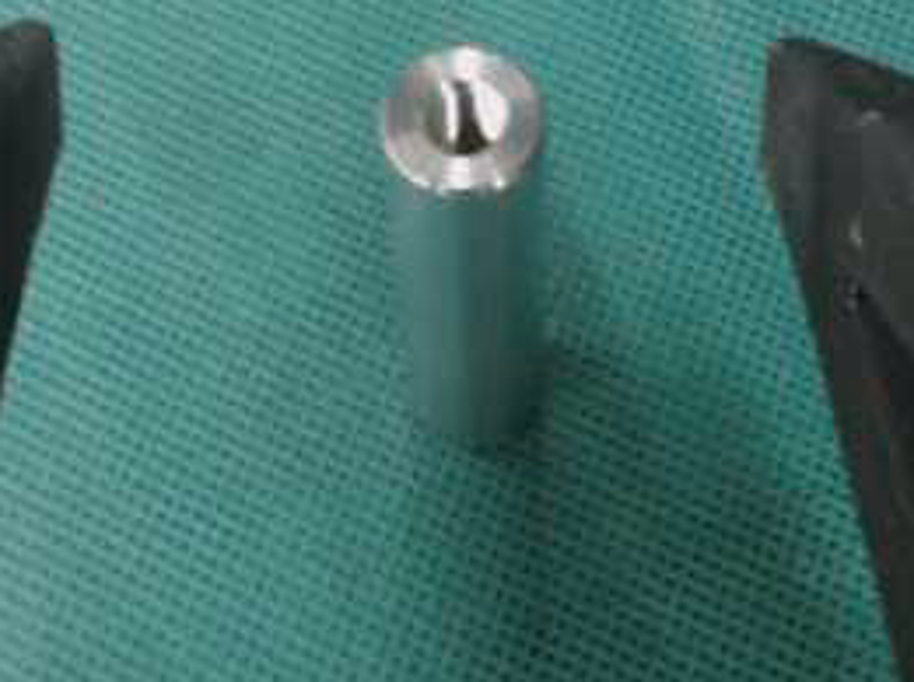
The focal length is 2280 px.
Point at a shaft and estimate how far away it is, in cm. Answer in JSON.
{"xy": [467, 250], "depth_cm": 16.4}
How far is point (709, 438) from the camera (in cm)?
19.7
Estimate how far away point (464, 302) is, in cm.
17.2
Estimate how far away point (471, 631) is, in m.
0.188
